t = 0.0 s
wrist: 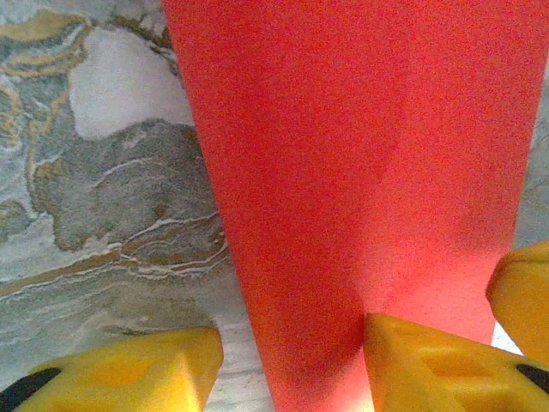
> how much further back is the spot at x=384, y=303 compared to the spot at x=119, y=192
About 3.1 cm
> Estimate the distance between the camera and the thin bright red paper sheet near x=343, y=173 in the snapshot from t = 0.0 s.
About 7.6 cm
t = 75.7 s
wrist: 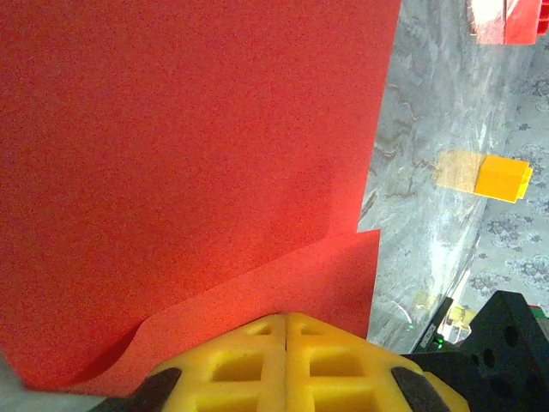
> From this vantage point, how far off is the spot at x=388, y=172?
About 13.5 cm
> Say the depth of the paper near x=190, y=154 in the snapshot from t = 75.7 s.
About 5.6 cm
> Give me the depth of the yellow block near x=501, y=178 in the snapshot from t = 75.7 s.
About 33.1 cm
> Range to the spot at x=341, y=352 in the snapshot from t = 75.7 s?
About 7.0 cm
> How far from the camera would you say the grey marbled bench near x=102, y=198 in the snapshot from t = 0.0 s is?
About 6.5 cm
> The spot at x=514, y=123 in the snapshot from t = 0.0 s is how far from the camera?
About 9.0 cm
